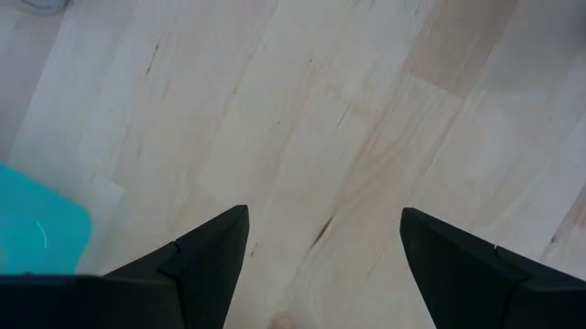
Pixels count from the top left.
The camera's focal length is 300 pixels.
<question>Estimate the gripper-frame move that brings the fingertips to the blue block.</question>
<answer>168 millimetres left / 42 millimetres down / 65 millimetres forward</answer>
